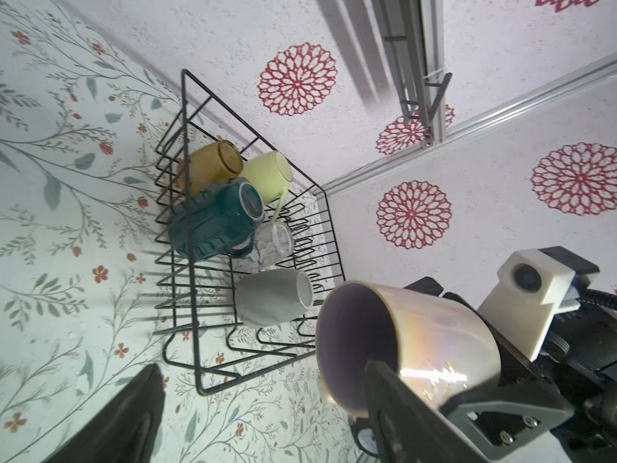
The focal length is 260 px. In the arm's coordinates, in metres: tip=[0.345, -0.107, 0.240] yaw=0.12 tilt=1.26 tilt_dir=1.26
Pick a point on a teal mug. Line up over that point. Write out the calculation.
Teal mug: pixel (212, 224)
Where the gripper would land: (45, 394)
Error right in the image ≈ 0.067 m
Error up in the image ≈ 0.154 m
Image right, in the arm's axes = (cos(yaw), sin(yaw)) = (cos(0.12), sin(0.12)) = (0.993, 0.120)
Image up, in the arm's axes = (-sin(yaw), cos(yaw)) = (-0.120, 0.993)
Move = error right × image right + error up × image up = 0.067 × (0.993, 0.120) + 0.154 × (-0.120, 0.993) = (0.048, 0.161) m
New position = tip + move = (0.345, -0.107) + (0.048, 0.161) = (0.393, 0.054) m
Distance to move = √(0.048² + 0.161²) = 0.168 m
Lined up to begin with (within 0.02 m)? 0.168 ≥ 0.02, so no
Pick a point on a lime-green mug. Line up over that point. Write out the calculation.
Lime-green mug: pixel (268, 176)
Where the gripper would land: (45, 394)
Error right in the image ≈ 0.156 m
Error up in the image ≈ 0.286 m
Image right, in the arm's axes = (cos(yaw), sin(yaw)) = (cos(0.12), sin(0.12)) = (0.993, 0.120)
Image up, in the arm's axes = (-sin(yaw), cos(yaw)) = (-0.120, 0.993)
Move = error right × image right + error up × image up = 0.156 × (0.993, 0.120) + 0.286 × (-0.120, 0.993) = (0.121, 0.303) m
New position = tip + move = (0.345, -0.107) + (0.121, 0.303) = (0.466, 0.196) m
Distance to move = √(0.121² + 0.303²) = 0.326 m
Lined up to begin with (within 0.02 m)? 0.326 ≥ 0.02, so no
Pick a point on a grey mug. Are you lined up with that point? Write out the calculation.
Grey mug: pixel (272, 296)
Where the gripper would land: (45, 394)
Error right in the image ≈ 0.194 m
Error up in the image ≈ 0.114 m
Image right, in the arm's axes = (cos(yaw), sin(yaw)) = (cos(0.12), sin(0.12)) = (0.993, 0.120)
Image up, in the arm's axes = (-sin(yaw), cos(yaw)) = (-0.120, 0.993)
Move = error right × image right + error up × image up = 0.194 × (0.993, 0.120) + 0.114 × (-0.120, 0.993) = (0.179, 0.136) m
New position = tip + move = (0.345, -0.107) + (0.179, 0.136) = (0.524, 0.029) m
Distance to move = √(0.179² + 0.136²) = 0.225 m
Lined up (within 0.02 m)? 0.225 ≥ 0.02, so no
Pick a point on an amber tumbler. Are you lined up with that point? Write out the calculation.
Amber tumbler: pixel (207, 164)
Where the gripper would land: (45, 394)
Error right in the image ≈ 0.058 m
Error up in the image ≈ 0.245 m
Image right, in the arm's axes = (cos(yaw), sin(yaw)) = (cos(0.12), sin(0.12)) = (0.993, 0.120)
Image up, in the arm's axes = (-sin(yaw), cos(yaw)) = (-0.120, 0.993)
Move = error right × image right + error up × image up = 0.058 × (0.993, 0.120) + 0.245 × (-0.120, 0.993) = (0.028, 0.250) m
New position = tip + move = (0.345, -0.107) + (0.028, 0.250) = (0.373, 0.143) m
Distance to move = √(0.028² + 0.250²) = 0.252 m
Lined up (within 0.02 m)? 0.252 ≥ 0.02, so no
